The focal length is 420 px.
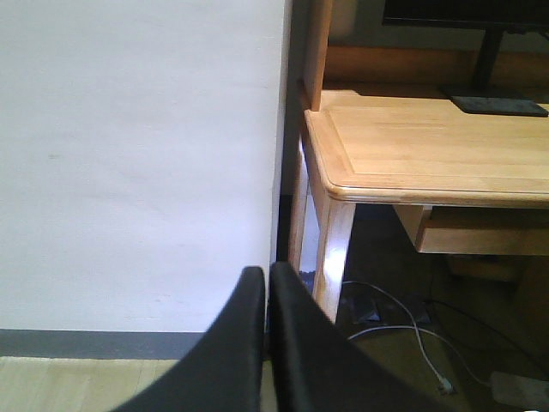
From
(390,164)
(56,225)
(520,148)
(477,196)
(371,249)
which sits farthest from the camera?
(371,249)

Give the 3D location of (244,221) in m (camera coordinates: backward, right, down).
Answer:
(-0.941, -0.046, 0.073)

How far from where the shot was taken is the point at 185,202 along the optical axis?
91.4 cm

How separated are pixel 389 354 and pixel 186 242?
27.29 inches

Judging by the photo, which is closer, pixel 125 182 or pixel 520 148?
pixel 520 148

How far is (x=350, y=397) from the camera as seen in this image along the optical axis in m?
0.06

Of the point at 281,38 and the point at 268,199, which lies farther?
the point at 268,199

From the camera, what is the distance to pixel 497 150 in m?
0.69

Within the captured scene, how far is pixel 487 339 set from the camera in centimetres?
128.8

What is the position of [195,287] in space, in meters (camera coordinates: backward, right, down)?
(-1.033, -0.169, 0.240)

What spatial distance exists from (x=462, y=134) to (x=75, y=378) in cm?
104.1

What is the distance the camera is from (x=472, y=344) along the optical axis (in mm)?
1269

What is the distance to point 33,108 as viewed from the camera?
2.649 ft

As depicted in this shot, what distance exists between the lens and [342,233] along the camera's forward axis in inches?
24.99

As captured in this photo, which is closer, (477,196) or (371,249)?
(477,196)

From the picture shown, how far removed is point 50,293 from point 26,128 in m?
0.43

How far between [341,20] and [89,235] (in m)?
0.75

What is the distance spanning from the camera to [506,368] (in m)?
1.20

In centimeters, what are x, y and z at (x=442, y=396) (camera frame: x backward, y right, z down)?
(-112.0, 46.3, 54.3)

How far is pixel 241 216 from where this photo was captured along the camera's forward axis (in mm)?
935

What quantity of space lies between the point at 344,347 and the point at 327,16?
76.2cm

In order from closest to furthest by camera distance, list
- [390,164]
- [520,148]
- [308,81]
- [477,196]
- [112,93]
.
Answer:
[477,196], [390,164], [520,148], [112,93], [308,81]

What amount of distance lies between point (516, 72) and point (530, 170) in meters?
0.49
